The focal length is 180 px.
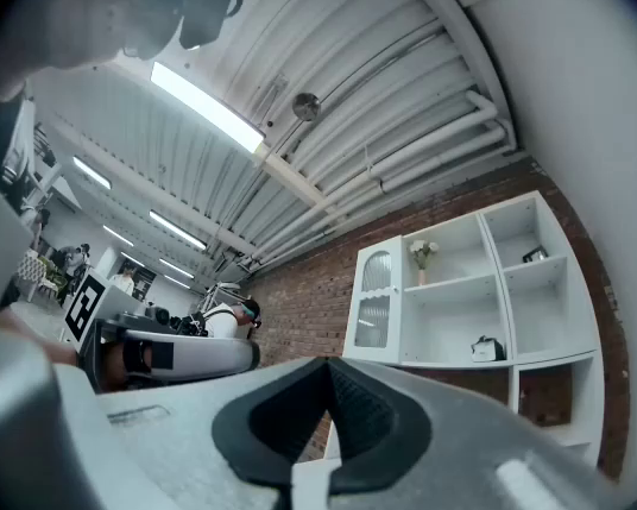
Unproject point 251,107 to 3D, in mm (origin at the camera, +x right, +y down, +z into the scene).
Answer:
(-673, -1455, 1459)

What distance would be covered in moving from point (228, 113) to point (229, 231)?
2627 mm

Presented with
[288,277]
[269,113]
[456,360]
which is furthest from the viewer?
[288,277]

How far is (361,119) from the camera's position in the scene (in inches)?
54.32

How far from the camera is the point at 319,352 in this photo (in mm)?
1459

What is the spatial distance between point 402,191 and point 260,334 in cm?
253.1

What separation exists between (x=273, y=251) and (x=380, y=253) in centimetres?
209.9

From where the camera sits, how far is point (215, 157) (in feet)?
6.728

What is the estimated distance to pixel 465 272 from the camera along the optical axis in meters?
0.807

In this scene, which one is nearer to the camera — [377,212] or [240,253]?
[377,212]

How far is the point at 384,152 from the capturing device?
1525 millimetres

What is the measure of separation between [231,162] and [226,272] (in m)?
3.065

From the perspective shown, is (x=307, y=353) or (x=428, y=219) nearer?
(x=428, y=219)

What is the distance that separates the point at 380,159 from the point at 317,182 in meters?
0.783

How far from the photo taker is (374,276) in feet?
3.234

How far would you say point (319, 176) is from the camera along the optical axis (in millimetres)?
1988

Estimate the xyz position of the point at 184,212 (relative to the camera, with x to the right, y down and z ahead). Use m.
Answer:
(-2.593, -0.850, 3.042)

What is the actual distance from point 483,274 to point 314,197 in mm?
1820

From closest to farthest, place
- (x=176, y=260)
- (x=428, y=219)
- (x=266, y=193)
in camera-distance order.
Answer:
(x=428, y=219), (x=266, y=193), (x=176, y=260)

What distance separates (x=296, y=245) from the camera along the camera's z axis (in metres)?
2.523

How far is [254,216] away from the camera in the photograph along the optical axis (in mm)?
2907

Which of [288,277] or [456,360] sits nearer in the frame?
[456,360]

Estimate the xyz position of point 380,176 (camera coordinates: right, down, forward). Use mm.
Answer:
(535, -688, 1448)
